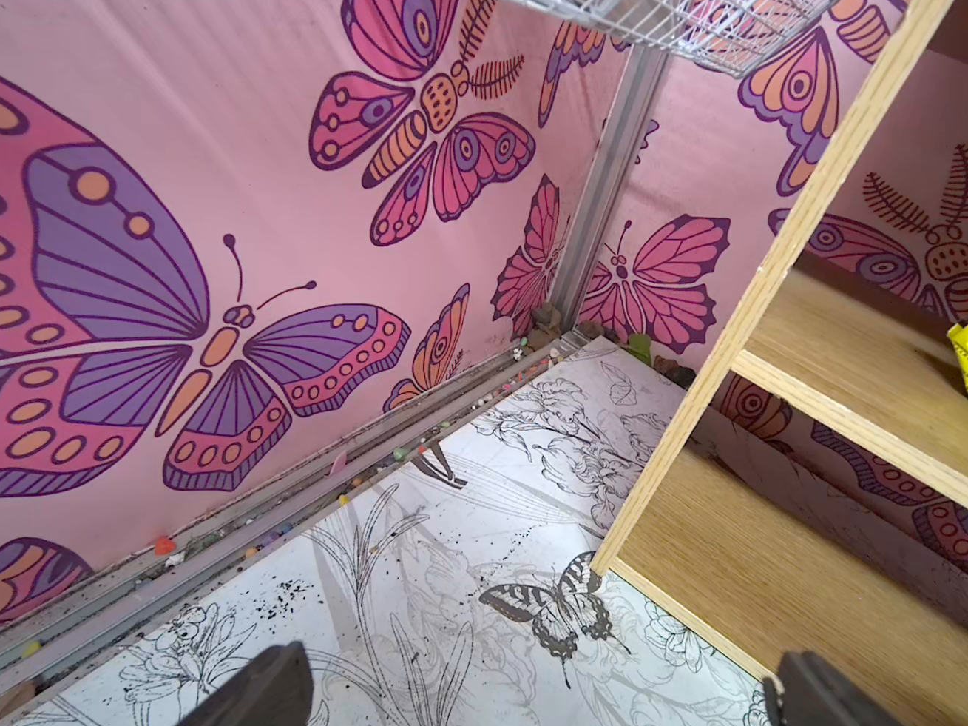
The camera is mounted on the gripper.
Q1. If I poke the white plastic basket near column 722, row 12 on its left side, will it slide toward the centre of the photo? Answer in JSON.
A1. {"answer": "no"}

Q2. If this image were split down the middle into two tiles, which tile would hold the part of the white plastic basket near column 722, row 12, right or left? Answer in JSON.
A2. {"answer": "right"}

